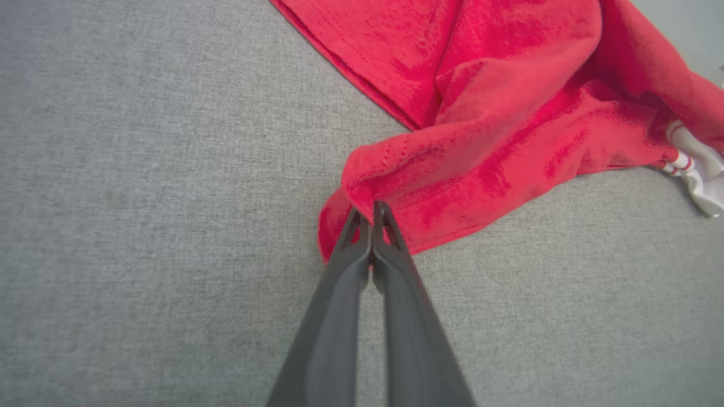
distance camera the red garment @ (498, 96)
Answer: 0.119m
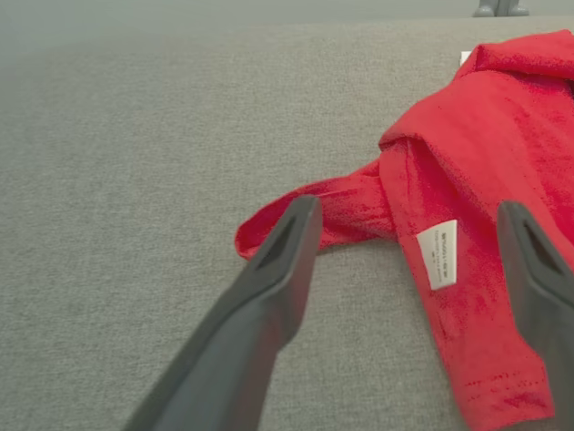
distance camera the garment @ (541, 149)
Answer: 0.199m
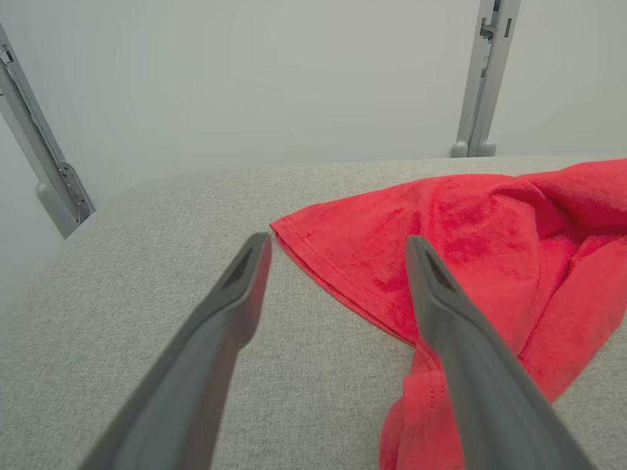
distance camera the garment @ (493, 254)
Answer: 0.222m
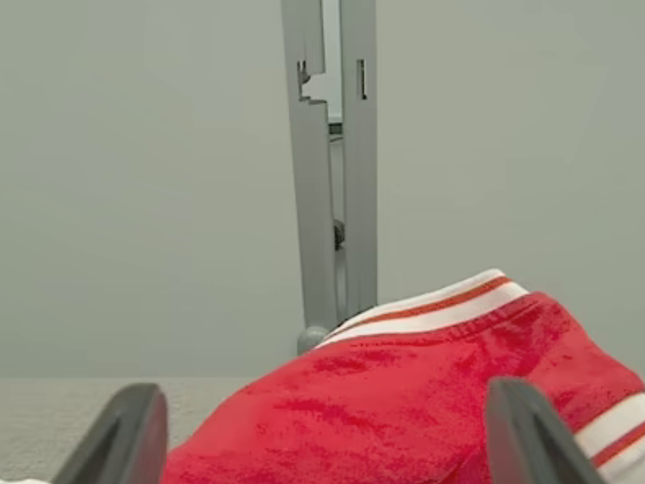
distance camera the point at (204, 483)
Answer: 0.237m
